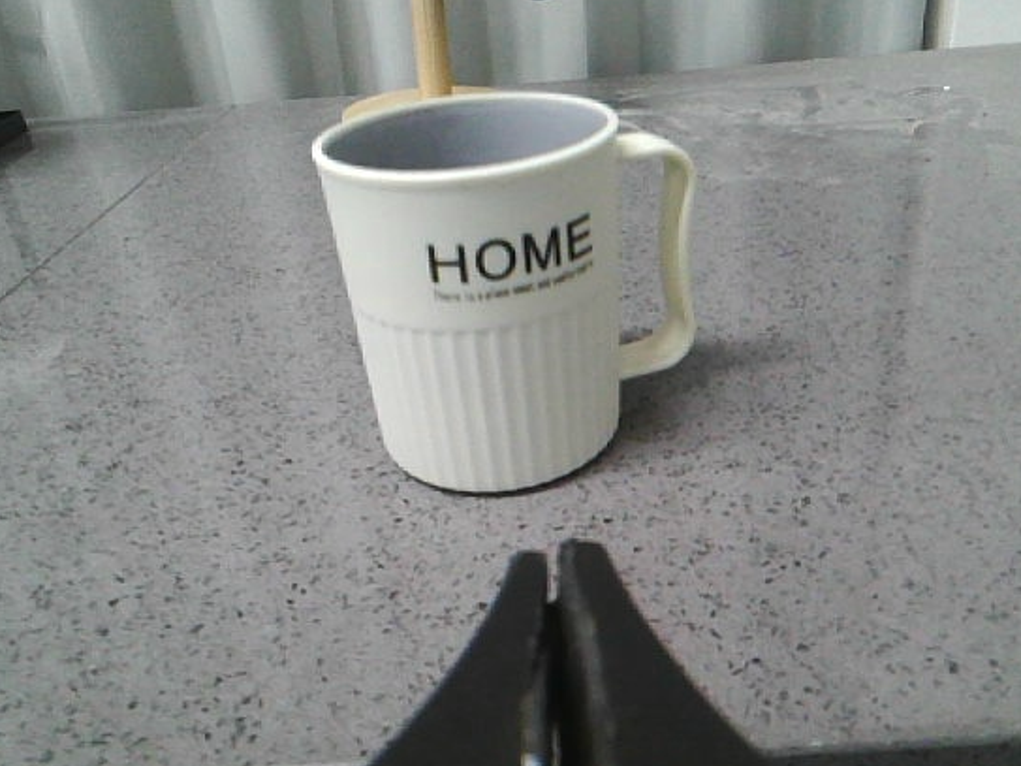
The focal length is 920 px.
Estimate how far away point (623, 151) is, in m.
0.266
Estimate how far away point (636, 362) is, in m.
0.305
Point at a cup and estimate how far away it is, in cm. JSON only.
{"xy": [476, 204], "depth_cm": 22.3}
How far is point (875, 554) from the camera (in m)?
0.237
